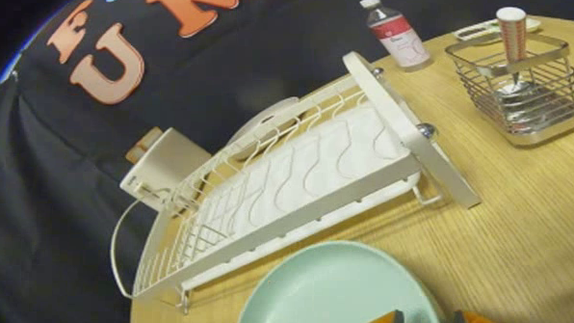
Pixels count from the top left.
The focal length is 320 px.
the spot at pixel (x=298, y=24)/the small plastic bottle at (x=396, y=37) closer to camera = the small plastic bottle at (x=396, y=37)
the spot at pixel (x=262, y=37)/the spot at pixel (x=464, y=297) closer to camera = the spot at pixel (x=464, y=297)
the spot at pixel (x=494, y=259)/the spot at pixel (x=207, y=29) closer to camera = the spot at pixel (x=494, y=259)
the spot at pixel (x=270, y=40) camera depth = 77.8 cm
